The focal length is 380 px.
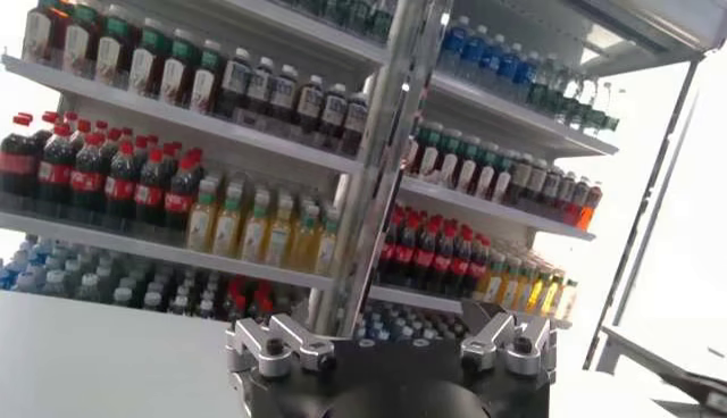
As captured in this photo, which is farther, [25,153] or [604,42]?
[604,42]

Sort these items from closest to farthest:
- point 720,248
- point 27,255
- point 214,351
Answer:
point 214,351 < point 27,255 < point 720,248

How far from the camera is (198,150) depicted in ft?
3.916

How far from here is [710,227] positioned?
224.7 cm

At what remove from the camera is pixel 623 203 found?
2.008 m

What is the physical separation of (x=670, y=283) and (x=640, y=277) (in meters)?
0.157

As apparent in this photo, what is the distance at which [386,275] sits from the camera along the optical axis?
1215mm

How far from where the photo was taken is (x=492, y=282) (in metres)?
1.319

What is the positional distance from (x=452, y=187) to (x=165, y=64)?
918mm

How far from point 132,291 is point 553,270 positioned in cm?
141.1

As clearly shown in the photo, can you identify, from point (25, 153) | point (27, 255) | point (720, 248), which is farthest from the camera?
point (720, 248)

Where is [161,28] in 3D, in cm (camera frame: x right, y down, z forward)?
(-51.9, -47.8, 95.4)

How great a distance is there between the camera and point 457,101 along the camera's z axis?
1.347 meters

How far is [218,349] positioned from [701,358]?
153.6 centimetres

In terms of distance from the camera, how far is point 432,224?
1.279m

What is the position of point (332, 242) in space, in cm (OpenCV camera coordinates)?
(-9.4, 8.2, 113.0)

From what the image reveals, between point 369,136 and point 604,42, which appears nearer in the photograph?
point 369,136

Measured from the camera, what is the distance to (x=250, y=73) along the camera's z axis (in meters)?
1.027

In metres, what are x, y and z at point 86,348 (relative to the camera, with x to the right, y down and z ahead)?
(-0.308, 0.147, 0.412)

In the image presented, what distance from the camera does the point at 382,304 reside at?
1.418 meters

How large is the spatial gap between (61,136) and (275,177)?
2.040 feet

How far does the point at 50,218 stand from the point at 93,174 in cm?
15.0

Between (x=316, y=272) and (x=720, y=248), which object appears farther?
(x=720, y=248)
